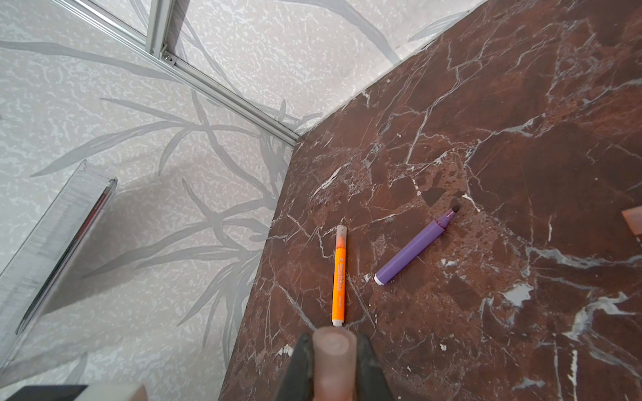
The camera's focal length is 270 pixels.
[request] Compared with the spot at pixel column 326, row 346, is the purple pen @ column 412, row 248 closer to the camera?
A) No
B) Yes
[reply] A) No
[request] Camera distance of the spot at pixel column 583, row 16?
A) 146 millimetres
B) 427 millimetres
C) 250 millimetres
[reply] C) 250 millimetres
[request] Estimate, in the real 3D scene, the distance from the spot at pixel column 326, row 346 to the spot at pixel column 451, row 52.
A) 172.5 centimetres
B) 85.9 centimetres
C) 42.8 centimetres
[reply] C) 42.8 centimetres
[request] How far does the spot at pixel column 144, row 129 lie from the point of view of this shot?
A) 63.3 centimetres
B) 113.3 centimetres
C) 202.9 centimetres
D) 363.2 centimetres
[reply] A) 63.3 centimetres
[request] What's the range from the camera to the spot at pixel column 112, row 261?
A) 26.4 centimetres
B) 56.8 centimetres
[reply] B) 56.8 centimetres
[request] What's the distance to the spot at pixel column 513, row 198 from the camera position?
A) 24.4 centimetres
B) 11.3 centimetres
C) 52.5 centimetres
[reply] A) 24.4 centimetres
